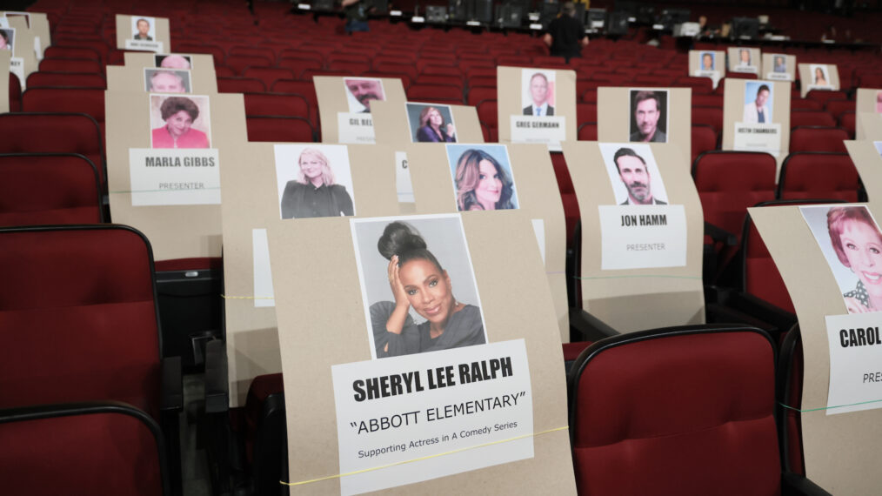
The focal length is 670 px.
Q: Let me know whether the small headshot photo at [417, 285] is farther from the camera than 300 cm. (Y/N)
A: N.
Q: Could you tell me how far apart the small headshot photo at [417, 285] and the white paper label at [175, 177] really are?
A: Around 133 cm.
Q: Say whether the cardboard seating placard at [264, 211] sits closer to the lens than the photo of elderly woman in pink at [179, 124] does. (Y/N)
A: Y.
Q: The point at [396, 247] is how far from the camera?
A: Around 107 cm.
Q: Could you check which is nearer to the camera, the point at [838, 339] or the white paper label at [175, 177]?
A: The point at [838, 339].
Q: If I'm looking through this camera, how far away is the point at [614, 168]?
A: Around 186 cm.
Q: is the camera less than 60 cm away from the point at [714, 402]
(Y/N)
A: N.
